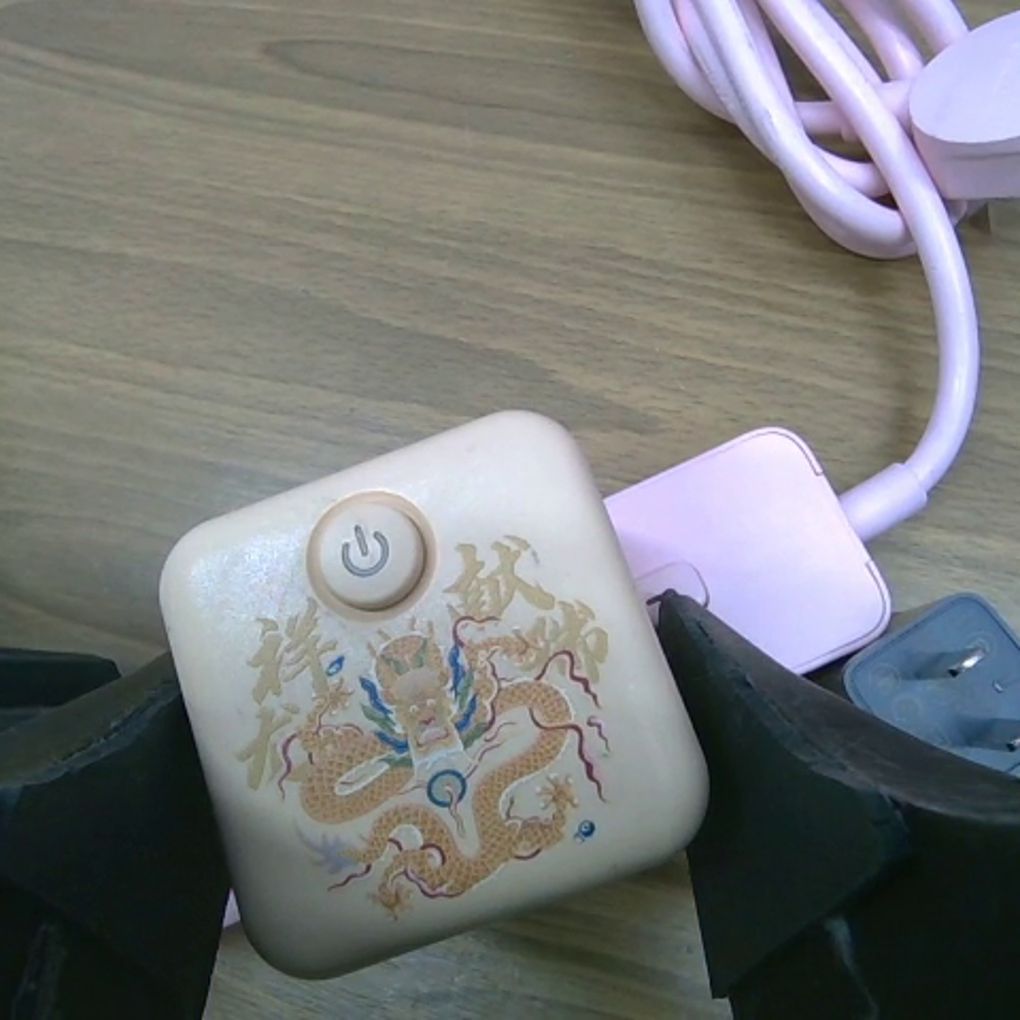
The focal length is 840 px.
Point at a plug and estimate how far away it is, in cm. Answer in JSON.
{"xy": [948, 674], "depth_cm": 15.3}
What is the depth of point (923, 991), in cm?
6.4
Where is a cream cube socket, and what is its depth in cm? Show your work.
Position in the image: (449, 744)
Opposite edges: (334, 474), (501, 917)
Apparent size = √((501 − 334)² + (917 − 474)²) = 473 px
Physical size ≈ 5.9 cm
Distance from the camera = focal length × physical size ÷ apparent size = 840 × 5.9 ÷ 473 = 10.5 cm
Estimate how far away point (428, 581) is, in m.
0.105
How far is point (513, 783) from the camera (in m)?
0.100
